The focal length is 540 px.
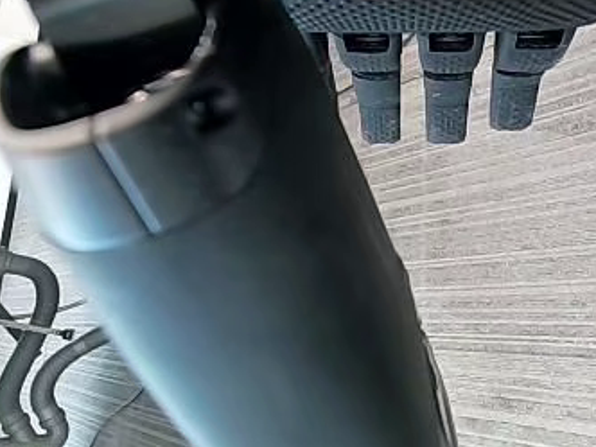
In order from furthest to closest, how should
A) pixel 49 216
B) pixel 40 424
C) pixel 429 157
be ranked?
pixel 40 424
pixel 429 157
pixel 49 216

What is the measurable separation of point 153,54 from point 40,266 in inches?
49.68

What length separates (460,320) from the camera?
841 millimetres

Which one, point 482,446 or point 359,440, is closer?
point 359,440

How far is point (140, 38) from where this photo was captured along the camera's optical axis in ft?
0.178

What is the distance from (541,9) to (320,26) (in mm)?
35

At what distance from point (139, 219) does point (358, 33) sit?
6.3cm

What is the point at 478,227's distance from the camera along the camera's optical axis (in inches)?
32.60

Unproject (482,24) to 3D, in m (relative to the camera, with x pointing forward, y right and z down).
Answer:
(0.084, 0.030, -0.033)

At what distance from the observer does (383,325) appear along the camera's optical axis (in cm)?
6.4

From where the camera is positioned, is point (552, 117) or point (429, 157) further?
point (429, 157)

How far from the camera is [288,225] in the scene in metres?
0.053

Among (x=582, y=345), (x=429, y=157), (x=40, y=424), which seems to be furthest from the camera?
(x=40, y=424)

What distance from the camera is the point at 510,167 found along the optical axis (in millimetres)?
786

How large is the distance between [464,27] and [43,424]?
131.9 centimetres

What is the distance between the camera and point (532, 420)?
2.338 feet

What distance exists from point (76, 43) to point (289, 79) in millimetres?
20

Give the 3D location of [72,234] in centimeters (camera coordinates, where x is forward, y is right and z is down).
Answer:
(5.3, -1.9, 0.1)

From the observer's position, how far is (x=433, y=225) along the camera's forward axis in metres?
0.913

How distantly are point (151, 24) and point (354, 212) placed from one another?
2.7cm

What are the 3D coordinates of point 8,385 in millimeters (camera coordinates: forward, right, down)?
(1185, -538, 301)

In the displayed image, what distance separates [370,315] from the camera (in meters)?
0.062
